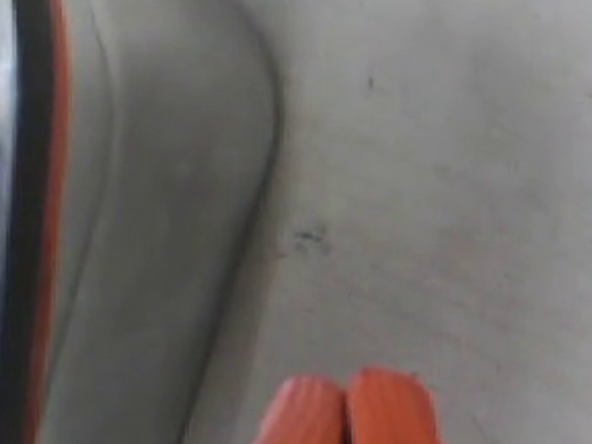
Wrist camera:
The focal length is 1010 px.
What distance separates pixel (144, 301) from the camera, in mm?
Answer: 185 mm
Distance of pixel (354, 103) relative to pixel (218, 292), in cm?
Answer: 4.9 cm
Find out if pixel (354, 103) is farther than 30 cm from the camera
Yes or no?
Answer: no
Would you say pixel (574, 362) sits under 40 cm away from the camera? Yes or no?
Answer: yes
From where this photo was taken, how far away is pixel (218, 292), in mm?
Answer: 206 mm
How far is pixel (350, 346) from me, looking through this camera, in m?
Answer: 0.193 m
